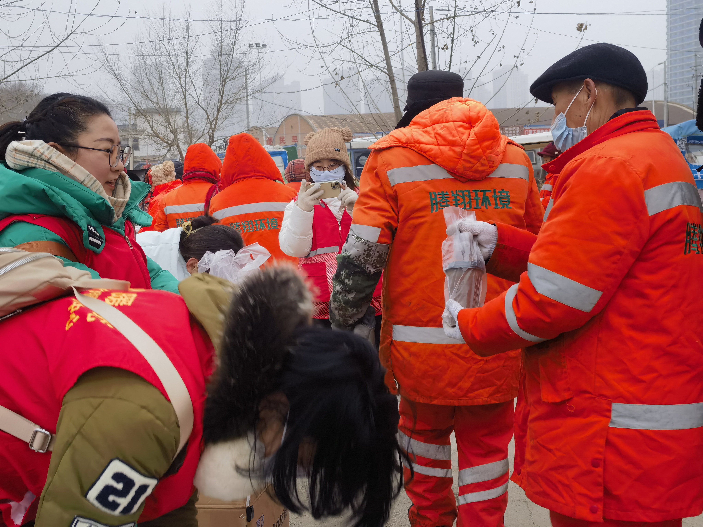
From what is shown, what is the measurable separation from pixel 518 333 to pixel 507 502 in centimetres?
175

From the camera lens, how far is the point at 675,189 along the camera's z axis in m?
1.54

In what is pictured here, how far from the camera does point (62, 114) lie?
1905 millimetres

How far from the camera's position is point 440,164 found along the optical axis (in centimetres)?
236

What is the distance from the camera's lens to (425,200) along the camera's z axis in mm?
2373

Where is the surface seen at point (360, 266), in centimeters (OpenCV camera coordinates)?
(4, 1, 245)

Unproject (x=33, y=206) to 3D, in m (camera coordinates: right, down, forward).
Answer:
(-0.98, -0.17, 1.69)

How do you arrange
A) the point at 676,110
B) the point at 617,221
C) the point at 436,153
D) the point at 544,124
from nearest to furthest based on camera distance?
the point at 617,221
the point at 436,153
the point at 544,124
the point at 676,110

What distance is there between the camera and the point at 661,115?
42.4 meters

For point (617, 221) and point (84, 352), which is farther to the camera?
point (617, 221)

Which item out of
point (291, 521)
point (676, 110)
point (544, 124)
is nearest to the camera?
point (291, 521)

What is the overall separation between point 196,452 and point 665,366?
1.27m

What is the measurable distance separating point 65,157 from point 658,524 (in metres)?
2.15

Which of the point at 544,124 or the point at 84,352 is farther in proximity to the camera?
the point at 544,124

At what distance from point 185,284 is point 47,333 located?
11.6 inches

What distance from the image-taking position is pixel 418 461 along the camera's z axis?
2.53 meters

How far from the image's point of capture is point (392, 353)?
255 cm

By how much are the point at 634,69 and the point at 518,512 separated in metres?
2.27

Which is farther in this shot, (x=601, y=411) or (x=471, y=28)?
(x=471, y=28)

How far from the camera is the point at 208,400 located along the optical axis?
111 centimetres

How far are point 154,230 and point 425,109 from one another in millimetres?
2243

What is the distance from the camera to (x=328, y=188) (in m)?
3.37

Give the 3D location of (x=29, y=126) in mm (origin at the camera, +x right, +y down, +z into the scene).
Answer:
(-1127, -479, 1926)
